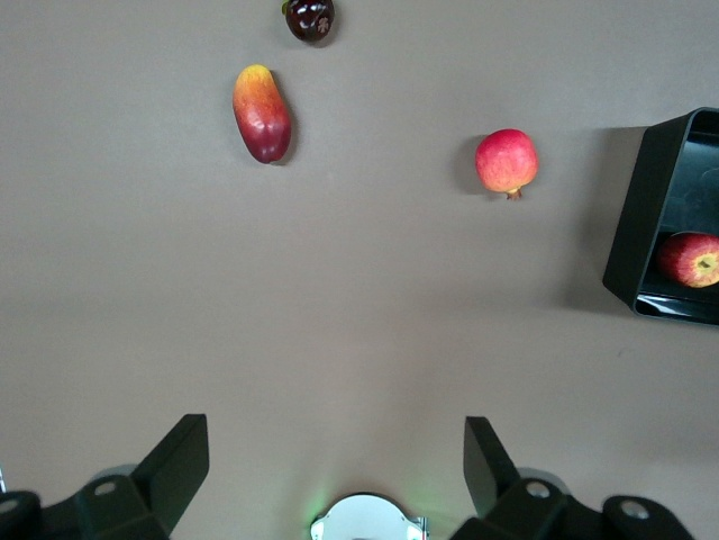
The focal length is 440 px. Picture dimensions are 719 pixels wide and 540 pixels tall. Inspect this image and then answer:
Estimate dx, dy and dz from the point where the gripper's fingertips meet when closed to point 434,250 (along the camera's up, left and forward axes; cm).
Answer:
(9.7, -11.2, 46.2)

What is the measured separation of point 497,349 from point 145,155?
1.931 feet

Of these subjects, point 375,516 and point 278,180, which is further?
point 375,516

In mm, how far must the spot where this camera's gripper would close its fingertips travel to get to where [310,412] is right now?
569

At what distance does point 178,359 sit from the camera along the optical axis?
2.289ft

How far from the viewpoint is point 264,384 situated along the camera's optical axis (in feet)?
2.290

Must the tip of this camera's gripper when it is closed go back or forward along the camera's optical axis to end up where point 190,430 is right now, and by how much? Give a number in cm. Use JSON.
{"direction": "back", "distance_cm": 2.7}

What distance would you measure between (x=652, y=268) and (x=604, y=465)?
32.4cm

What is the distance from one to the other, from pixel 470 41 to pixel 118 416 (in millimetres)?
792

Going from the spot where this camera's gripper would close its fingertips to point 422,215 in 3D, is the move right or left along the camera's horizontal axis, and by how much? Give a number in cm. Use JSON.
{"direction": "right", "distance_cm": 9.5}

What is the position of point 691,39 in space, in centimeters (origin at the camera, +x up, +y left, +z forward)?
(29.3, -41.0, 54.1)

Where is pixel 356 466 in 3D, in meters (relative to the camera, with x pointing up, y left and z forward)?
(-0.319, 0.011, 0.723)

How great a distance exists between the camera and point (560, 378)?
660 millimetres

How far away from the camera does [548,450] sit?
0.691m

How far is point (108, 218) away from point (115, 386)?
280 millimetres

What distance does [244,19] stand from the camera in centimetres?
56.9

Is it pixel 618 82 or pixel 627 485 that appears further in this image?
pixel 627 485

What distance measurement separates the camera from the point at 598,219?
0.601 m

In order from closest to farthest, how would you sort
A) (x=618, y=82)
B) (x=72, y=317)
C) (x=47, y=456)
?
(x=618, y=82)
(x=72, y=317)
(x=47, y=456)

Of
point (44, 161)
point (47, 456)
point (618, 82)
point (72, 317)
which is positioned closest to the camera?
point (618, 82)

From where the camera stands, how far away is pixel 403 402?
2.259 feet

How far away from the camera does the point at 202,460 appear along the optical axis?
14.9 centimetres

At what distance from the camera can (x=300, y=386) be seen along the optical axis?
2.279 ft

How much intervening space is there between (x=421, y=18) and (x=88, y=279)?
0.617 m

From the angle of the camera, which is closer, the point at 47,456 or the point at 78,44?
the point at 78,44

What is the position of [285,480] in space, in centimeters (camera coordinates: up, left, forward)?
(-35.2, 13.2, 74.0)

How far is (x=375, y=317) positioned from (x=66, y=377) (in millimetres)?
528
